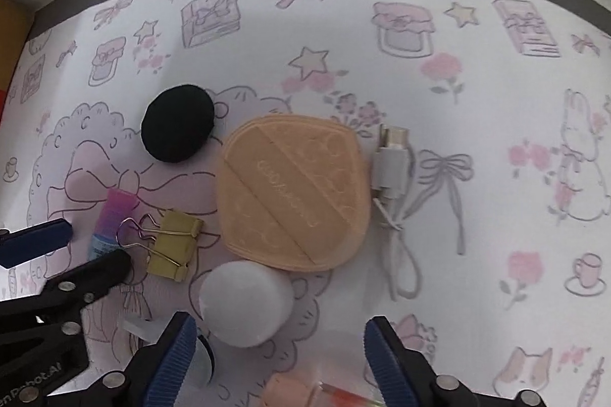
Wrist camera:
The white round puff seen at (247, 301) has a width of 37 mm.
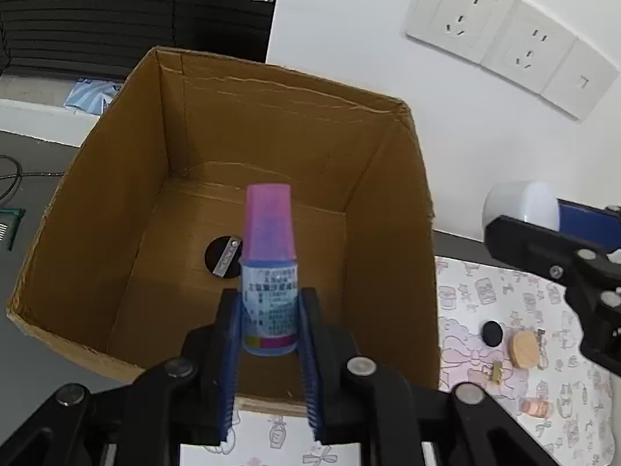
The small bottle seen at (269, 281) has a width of 18 mm.
